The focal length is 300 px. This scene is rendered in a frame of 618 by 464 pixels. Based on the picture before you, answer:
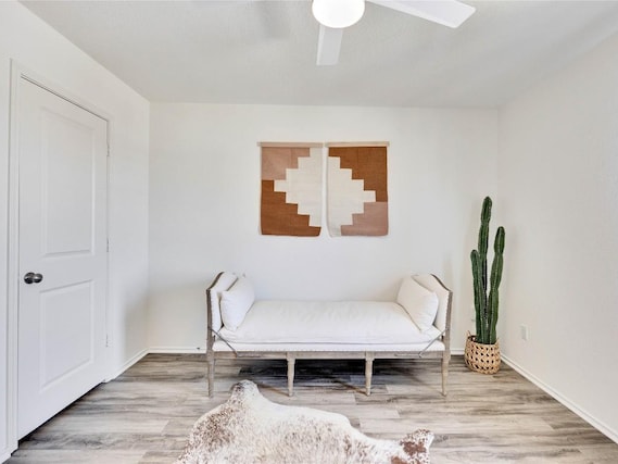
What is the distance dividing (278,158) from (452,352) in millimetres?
2471

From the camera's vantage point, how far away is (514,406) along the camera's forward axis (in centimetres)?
197

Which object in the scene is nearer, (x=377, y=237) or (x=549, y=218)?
(x=549, y=218)

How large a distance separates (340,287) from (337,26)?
7.03 ft

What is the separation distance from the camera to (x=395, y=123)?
2.86m

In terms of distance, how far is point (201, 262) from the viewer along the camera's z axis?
2.92m

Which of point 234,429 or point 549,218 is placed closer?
point 234,429

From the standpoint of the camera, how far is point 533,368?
89.6 inches

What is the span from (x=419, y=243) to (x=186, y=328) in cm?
236

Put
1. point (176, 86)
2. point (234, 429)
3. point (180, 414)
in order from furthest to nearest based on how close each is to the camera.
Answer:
point (176, 86) > point (180, 414) > point (234, 429)

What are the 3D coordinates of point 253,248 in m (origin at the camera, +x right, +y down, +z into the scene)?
(-0.52, 0.16, 2.91)

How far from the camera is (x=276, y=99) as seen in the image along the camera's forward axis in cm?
275

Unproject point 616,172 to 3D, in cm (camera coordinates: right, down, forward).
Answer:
(176, -34, 165)

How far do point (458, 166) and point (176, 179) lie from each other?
2.70 m

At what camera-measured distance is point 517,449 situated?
1.60m

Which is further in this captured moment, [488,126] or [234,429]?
[488,126]

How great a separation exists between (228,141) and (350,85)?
4.08 feet

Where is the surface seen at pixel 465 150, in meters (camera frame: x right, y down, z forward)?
(1.51, -0.78, 2.84)

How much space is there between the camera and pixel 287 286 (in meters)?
2.89

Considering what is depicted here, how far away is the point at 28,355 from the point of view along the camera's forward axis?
1779 millimetres

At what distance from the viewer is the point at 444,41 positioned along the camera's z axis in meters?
1.81

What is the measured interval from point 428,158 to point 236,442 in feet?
8.79

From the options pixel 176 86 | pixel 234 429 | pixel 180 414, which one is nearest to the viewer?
pixel 234 429
